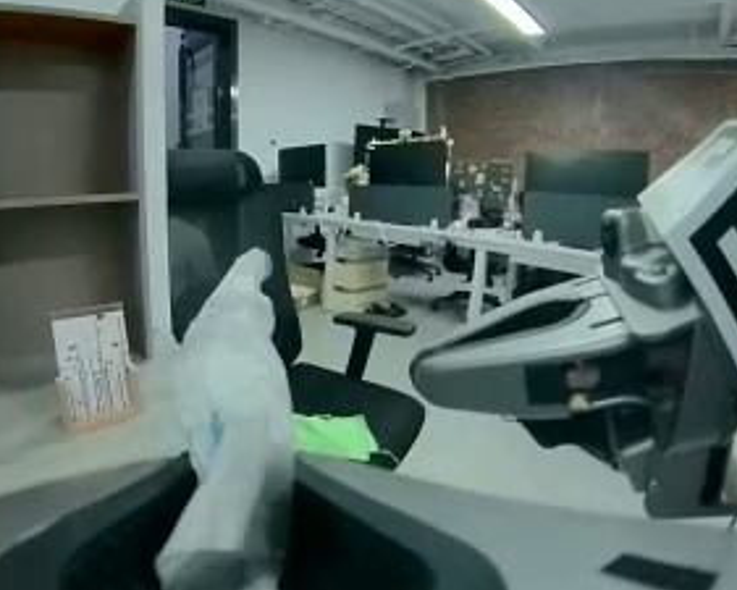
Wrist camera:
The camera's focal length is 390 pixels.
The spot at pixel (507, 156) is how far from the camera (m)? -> It's about 4.9 m away.
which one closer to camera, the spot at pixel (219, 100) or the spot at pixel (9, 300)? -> The spot at pixel (9, 300), by the look of it.
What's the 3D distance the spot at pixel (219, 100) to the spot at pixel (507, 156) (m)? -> 3.5 m
